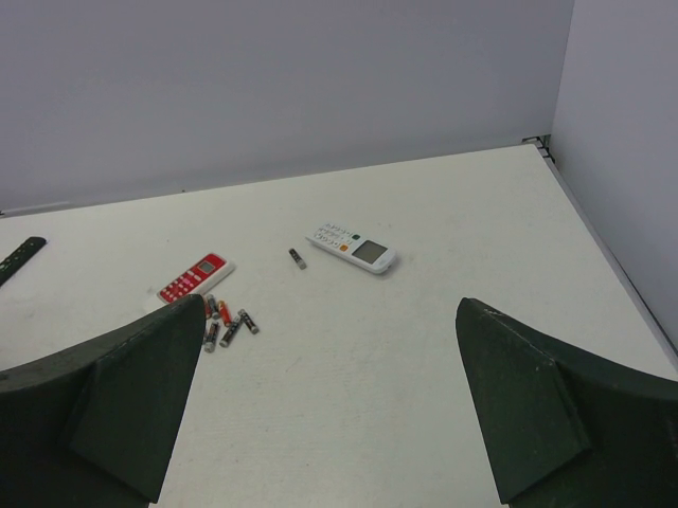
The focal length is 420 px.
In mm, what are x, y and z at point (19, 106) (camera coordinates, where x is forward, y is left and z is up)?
(724, 557, 257)

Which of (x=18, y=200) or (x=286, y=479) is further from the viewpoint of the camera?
(x=18, y=200)

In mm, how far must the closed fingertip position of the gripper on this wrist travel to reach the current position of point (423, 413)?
305

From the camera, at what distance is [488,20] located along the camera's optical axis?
23.60 inches

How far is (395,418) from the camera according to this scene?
1.339 ft

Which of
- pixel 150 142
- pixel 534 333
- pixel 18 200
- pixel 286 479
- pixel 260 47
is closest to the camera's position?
pixel 534 333

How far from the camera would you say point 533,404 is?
0.091 m

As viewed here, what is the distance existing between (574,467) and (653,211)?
48.8 centimetres

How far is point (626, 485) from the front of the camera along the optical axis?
66 millimetres

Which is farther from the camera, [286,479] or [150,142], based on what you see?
[150,142]

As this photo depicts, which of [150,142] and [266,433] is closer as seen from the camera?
[266,433]

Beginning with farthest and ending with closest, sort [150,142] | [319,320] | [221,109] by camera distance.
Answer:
[150,142], [221,109], [319,320]

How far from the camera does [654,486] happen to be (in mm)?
61

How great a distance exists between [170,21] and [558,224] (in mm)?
626

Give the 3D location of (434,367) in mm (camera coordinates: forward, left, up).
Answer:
(440, -104, -122)

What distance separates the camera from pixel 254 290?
1.883ft

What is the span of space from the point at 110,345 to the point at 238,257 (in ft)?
1.784

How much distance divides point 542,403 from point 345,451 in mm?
346

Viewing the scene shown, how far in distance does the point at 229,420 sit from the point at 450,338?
0.837 feet

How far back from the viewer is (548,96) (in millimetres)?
678

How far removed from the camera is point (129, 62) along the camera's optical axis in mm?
659

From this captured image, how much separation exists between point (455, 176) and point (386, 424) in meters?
0.424

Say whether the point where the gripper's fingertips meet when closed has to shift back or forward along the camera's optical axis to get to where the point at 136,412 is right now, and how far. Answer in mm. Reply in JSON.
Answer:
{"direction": "back", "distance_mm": 51}

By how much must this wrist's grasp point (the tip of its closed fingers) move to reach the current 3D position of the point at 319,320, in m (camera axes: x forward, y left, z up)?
(0.367, 0.018, -0.065)

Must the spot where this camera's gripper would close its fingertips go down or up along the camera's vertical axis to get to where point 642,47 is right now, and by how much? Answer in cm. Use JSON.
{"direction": "up", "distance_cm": 23.7}

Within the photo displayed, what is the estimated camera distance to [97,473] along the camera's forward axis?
8.3cm

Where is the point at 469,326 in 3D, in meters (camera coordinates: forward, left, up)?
(0.134, -0.043, -0.024)
